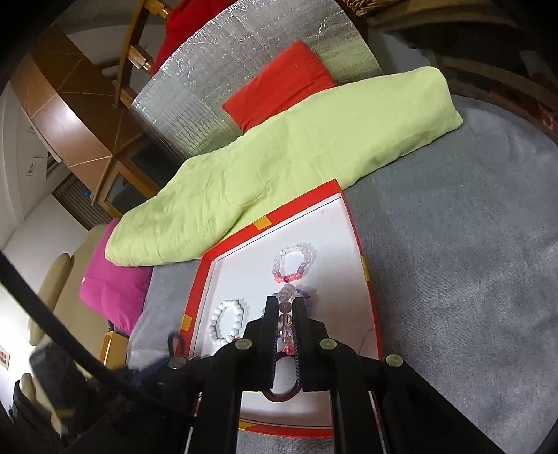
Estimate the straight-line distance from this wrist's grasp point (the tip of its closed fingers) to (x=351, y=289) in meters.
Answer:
0.09

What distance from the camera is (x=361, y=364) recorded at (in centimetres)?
7.2

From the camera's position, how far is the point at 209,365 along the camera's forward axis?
2.81 inches

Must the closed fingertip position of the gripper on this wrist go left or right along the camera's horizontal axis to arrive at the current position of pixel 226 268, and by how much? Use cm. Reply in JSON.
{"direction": "left", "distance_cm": 9.4}

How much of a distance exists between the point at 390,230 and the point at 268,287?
15.7 centimetres

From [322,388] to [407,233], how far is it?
17.9 centimetres

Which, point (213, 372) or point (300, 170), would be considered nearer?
point (213, 372)

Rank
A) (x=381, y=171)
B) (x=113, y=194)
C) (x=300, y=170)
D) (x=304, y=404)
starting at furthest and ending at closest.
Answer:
(x=113, y=194) > (x=300, y=170) > (x=381, y=171) > (x=304, y=404)

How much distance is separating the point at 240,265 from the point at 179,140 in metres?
0.87

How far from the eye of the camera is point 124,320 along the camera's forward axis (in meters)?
0.48

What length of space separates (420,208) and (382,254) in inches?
2.78

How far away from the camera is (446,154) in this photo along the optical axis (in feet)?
0.68

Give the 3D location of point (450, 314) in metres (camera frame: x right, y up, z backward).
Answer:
(0.132, -0.054, -0.124)

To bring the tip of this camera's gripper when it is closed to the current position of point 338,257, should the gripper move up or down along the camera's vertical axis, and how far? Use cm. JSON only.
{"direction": "up", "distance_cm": 2.4}

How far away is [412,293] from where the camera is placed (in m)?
0.16

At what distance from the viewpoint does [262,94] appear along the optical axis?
631 millimetres

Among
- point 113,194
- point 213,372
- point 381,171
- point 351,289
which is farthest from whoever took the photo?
point 113,194

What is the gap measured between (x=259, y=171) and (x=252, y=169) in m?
0.02

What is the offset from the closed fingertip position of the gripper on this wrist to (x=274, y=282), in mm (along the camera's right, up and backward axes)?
(-10, -8, -127)

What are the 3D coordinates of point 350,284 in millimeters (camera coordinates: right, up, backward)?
(64, -37, -193)

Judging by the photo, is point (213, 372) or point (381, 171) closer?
point (213, 372)

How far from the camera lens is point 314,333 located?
0.09 meters

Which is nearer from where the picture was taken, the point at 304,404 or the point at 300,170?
the point at 304,404

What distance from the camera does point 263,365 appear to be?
7.3 centimetres

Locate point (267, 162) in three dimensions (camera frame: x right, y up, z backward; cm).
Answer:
(-2.5, 14.0, -34.3)

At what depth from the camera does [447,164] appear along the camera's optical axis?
0.651ft

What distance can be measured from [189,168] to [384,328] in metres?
0.70
